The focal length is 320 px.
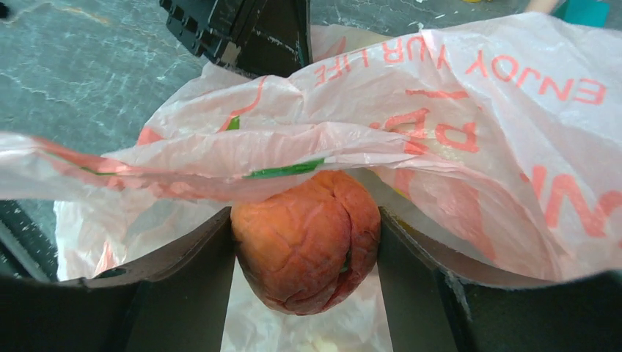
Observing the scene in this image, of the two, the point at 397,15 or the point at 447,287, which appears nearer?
the point at 447,287

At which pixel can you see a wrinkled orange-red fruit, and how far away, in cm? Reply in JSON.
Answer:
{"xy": [304, 246], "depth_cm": 10.6}

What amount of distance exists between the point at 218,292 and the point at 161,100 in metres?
0.212

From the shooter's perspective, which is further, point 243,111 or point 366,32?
point 366,32

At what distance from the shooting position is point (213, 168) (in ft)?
0.442

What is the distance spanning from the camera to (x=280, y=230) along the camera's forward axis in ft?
0.353

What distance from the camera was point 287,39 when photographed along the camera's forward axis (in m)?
0.185

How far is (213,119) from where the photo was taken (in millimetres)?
178

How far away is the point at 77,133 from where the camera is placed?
0.894ft

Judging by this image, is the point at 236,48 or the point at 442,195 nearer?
the point at 236,48

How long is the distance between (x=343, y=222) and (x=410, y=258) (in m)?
0.027

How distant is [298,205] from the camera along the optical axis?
11.1 centimetres

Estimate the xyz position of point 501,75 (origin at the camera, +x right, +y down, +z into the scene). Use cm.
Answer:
(10.7, -5.7, 17.5)

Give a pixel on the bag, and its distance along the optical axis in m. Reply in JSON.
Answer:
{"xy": [477, 109], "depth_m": 0.171}

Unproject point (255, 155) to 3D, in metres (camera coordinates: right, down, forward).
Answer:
(-0.023, -0.009, 0.133)

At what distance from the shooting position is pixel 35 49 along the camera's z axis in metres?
0.293

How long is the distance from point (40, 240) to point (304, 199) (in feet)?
0.883

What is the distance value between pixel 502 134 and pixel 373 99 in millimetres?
71

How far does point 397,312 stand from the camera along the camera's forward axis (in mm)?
108
